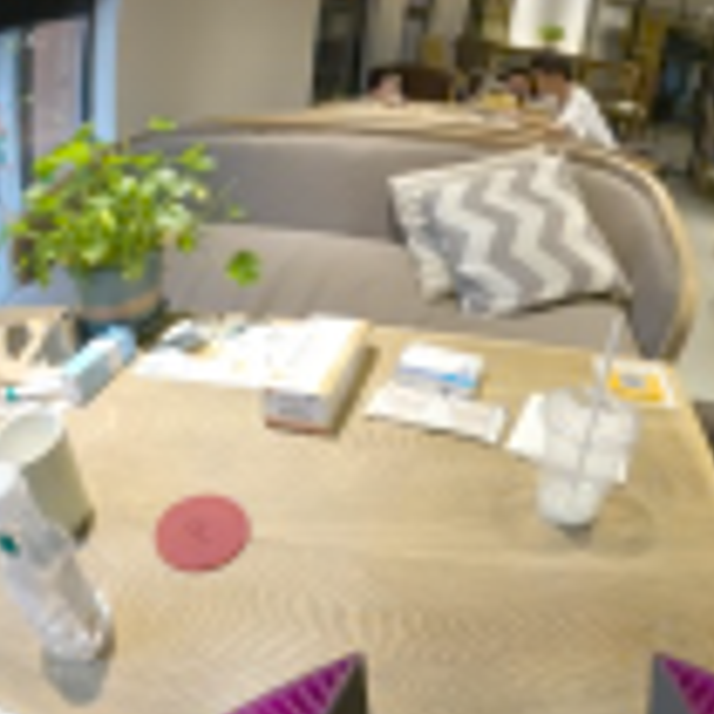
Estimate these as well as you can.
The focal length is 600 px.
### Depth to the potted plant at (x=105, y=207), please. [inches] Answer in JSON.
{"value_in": 26.9}

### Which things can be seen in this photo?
Table, sofa, cushion, plant, cups, bottle, box, papers, red disc, people

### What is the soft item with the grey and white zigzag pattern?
It is a cushion.

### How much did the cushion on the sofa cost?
I can't tell the cushion's price from the photo.

